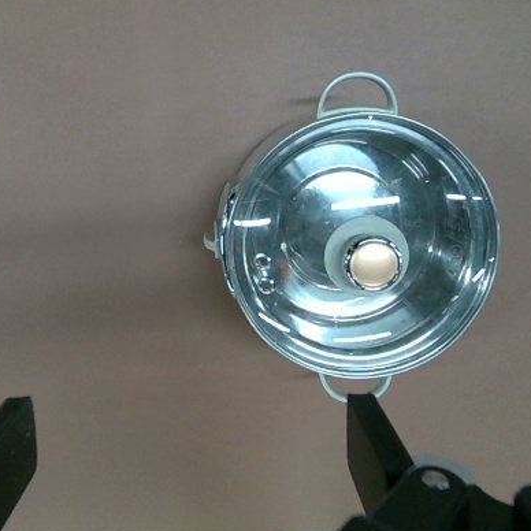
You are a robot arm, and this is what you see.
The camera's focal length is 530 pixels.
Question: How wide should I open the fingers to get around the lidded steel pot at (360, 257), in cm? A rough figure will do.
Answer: Close to 25 centimetres.

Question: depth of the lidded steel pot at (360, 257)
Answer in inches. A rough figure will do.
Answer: The camera is 17 inches from the lidded steel pot at (360, 257).

